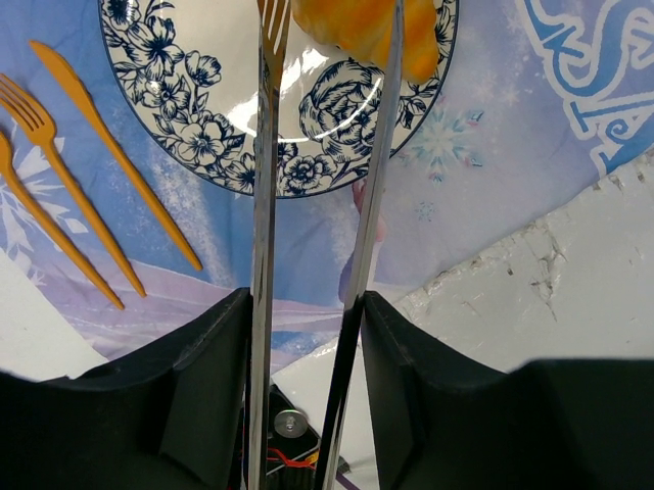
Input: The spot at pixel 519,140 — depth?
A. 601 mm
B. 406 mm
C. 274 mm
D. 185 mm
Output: C.
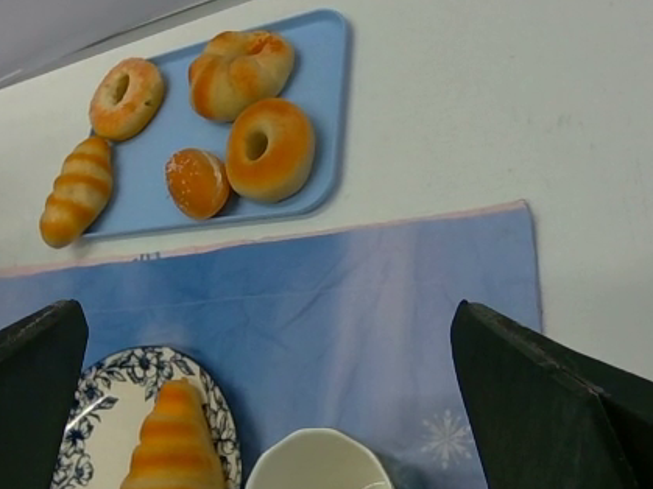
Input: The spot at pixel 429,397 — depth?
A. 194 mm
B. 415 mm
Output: B.
